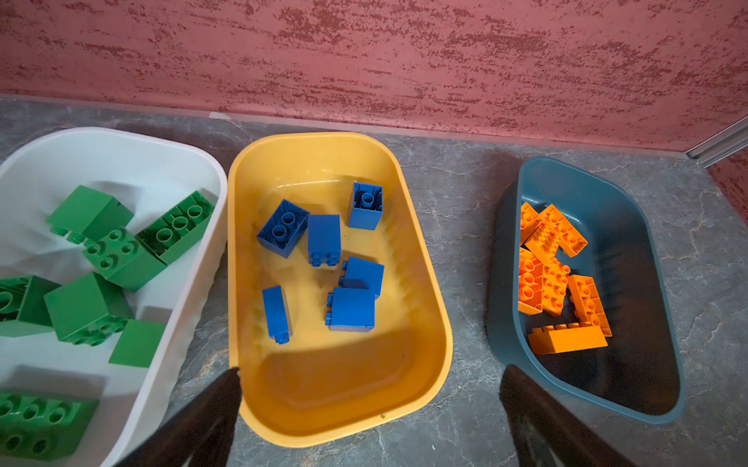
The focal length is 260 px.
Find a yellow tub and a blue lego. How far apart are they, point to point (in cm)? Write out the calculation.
Yellow tub: pixel (331, 385), depth ≈ 23.5 cm
Blue lego: pixel (281, 232), depth ≈ 27.4 cm
Gap in the image plane ≈ 13.9 cm
Depth gap = 27.4 - 23.5 = 3.9 cm
Total distance = √(gap in the image plane² + depth gap²) = √(13.9² + 3.9²) = 14.4 cm
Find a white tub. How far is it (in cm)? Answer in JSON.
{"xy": [149, 171], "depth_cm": 26.3}
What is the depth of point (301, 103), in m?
0.370
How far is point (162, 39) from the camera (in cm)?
28.5
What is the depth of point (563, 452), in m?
0.066
